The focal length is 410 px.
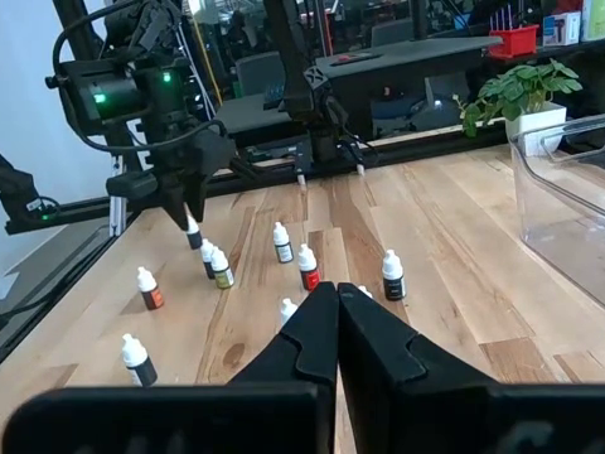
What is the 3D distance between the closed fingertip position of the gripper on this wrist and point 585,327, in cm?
29.1

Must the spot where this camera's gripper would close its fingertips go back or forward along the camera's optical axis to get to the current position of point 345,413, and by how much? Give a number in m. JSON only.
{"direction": "forward", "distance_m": 0.172}

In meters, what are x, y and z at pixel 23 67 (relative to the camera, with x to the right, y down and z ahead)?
(-1.785, -1.019, 2.602)

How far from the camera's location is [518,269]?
0.389 metres

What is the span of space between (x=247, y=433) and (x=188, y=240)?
59.3cm

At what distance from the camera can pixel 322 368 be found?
0.203 ft

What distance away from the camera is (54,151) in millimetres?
2787

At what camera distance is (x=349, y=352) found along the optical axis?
0.084 metres

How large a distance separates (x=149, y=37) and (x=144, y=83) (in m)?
0.049

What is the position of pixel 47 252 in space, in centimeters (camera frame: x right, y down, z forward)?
(-173.6, 17.6, 276.8)

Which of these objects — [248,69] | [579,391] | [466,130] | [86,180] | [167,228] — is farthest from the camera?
[86,180]

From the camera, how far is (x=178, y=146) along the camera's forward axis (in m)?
0.478

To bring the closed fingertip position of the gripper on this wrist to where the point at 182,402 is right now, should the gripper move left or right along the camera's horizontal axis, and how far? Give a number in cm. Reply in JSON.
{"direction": "left", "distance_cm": 2.1}

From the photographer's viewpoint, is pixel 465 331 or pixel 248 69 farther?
pixel 248 69

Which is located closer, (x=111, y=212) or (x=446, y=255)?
(x=446, y=255)

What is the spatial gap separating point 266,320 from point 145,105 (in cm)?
27.9

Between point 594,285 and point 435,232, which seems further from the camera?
point 435,232

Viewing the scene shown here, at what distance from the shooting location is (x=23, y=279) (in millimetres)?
2441

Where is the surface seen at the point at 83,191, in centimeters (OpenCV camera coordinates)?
(-160.7, -26.3, 300.2)

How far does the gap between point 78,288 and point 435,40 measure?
1237 mm

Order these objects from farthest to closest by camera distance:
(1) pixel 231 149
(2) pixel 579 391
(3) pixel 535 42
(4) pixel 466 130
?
(3) pixel 535 42 > (4) pixel 466 130 > (1) pixel 231 149 > (2) pixel 579 391

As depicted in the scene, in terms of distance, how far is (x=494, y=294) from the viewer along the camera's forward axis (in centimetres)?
36.3

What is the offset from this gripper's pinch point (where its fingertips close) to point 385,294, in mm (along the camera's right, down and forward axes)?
(67, 44, 278)

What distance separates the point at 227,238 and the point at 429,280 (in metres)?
0.296

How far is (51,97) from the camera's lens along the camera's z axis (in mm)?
2768

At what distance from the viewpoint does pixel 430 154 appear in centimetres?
74.3

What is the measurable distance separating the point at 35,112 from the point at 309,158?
2.651 meters
